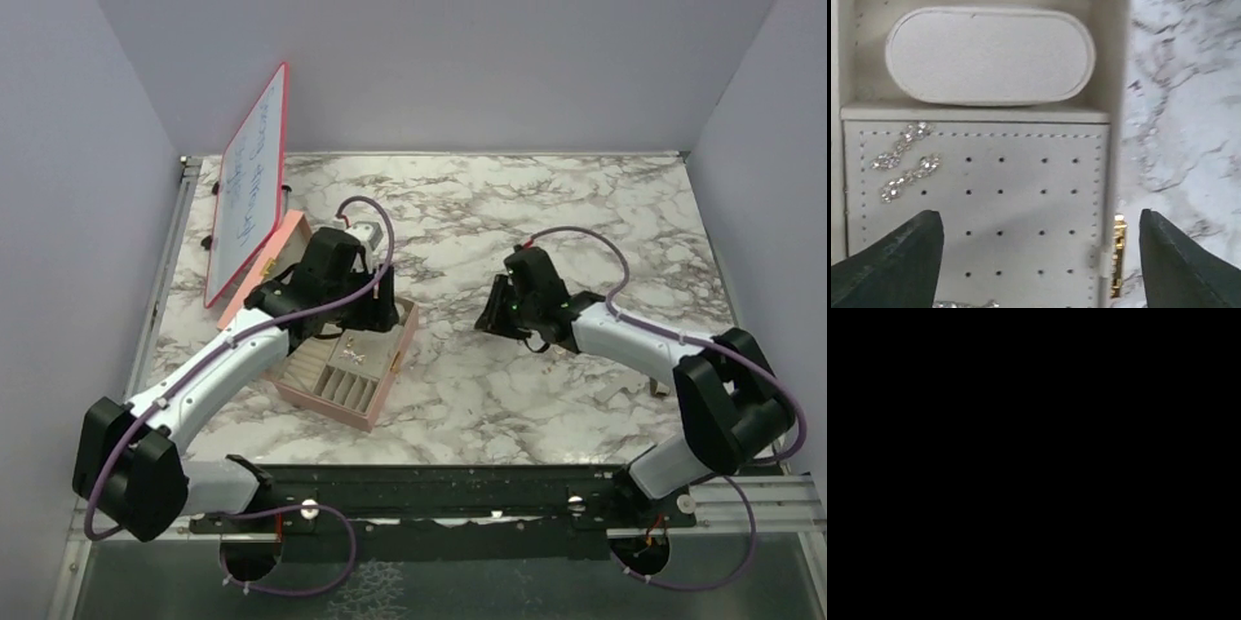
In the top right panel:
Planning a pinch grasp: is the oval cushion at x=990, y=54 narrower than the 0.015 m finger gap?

No.

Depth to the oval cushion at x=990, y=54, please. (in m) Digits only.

0.172

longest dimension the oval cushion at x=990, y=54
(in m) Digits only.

0.072

